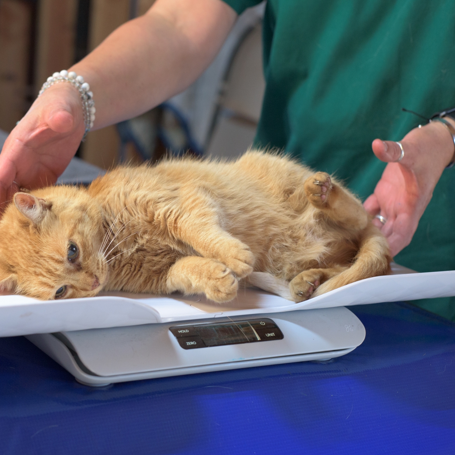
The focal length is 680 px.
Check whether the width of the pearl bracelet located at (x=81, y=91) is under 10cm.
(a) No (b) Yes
(b)
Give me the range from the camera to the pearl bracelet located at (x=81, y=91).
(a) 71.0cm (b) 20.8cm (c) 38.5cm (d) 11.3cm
(a)
